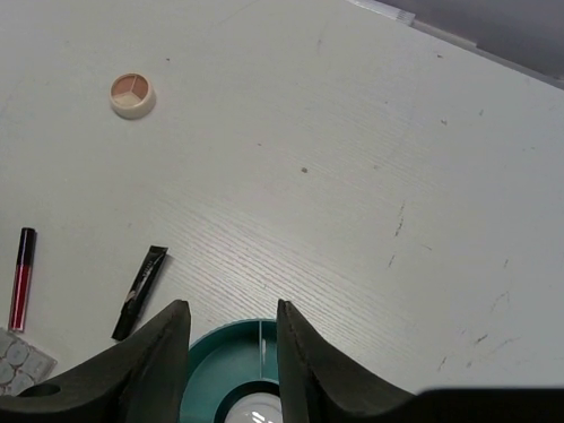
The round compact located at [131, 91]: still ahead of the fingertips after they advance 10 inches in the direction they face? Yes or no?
Yes.
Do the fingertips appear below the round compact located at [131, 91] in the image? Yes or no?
Yes.
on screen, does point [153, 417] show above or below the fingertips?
Below.
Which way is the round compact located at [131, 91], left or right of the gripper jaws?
left
